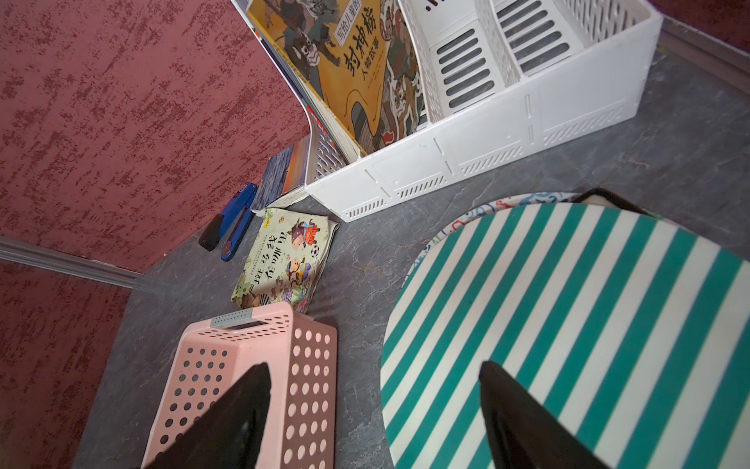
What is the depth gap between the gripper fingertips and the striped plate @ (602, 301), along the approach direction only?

About 80mm.

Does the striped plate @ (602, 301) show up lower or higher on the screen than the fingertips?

Higher.

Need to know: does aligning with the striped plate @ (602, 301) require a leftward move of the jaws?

Nope.

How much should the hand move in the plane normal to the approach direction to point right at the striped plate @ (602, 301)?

Right 154mm; down 34mm.

